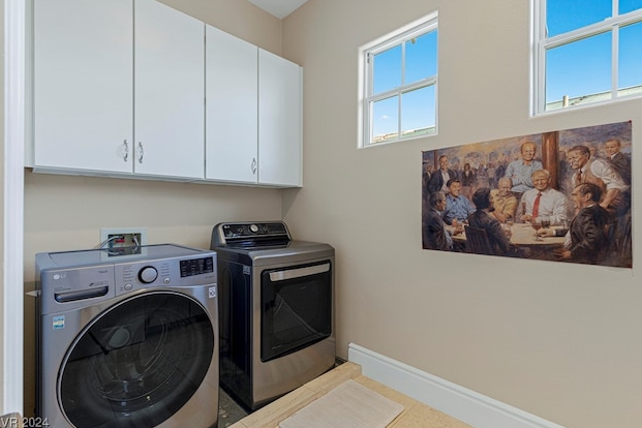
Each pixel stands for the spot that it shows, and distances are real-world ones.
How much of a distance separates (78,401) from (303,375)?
1127mm

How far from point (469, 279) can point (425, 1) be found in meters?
1.57

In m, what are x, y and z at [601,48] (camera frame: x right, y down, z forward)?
(1.21, -0.72, 1.32)

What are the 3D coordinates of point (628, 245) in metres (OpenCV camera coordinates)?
(1.19, 0.12, 1.18)

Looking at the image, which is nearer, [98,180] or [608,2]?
[608,2]

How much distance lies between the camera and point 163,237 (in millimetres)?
1984

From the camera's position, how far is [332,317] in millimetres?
2104

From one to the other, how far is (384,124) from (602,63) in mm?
1082

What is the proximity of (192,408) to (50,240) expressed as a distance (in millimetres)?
1127

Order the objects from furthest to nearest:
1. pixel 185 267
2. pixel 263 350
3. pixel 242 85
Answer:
pixel 242 85, pixel 263 350, pixel 185 267

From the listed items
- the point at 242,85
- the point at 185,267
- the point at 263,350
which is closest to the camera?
the point at 185,267

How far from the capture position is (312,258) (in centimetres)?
195

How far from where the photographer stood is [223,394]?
5.99ft

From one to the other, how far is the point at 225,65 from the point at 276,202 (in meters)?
1.12

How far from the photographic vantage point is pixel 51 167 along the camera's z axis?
1.37 m

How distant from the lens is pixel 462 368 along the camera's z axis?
161cm

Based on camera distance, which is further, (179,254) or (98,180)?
(98,180)

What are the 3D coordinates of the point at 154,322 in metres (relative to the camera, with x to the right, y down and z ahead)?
(-0.74, 0.48, 1.36)

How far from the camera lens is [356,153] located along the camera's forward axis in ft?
6.82

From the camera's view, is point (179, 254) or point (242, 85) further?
point (242, 85)

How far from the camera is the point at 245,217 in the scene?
241cm

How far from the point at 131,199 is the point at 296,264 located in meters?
1.07

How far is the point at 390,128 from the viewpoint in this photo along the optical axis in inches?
79.7
